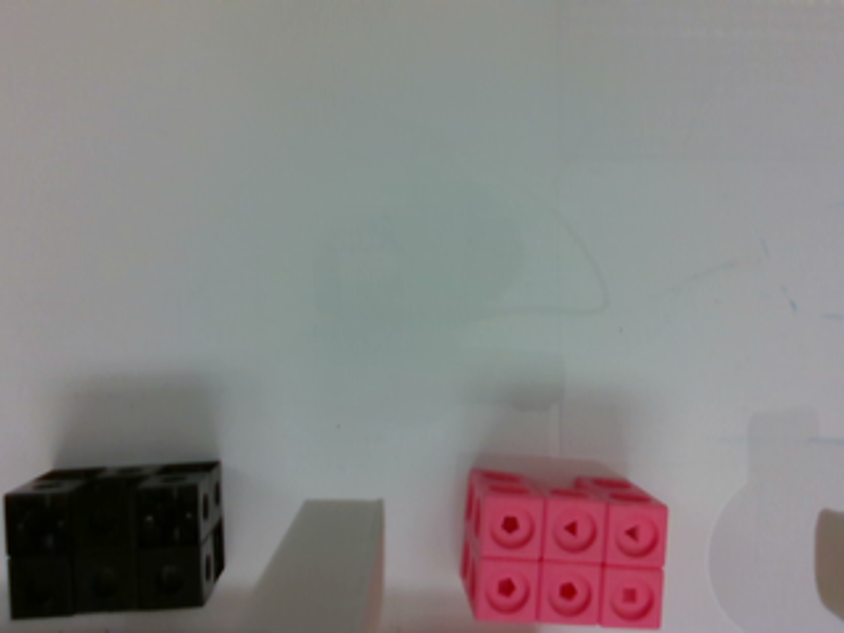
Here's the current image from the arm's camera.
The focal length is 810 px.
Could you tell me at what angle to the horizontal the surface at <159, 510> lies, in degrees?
2
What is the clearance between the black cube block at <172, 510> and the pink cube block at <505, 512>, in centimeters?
8
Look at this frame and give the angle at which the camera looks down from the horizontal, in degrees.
86
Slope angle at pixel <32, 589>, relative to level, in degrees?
6
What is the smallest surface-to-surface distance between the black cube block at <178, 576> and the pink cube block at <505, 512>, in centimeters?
8
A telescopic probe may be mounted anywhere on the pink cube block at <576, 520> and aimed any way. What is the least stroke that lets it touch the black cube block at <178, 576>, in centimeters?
10
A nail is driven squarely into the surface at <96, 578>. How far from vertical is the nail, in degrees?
2
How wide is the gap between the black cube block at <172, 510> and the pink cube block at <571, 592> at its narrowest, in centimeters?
10
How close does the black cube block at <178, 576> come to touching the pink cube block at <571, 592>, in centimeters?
10
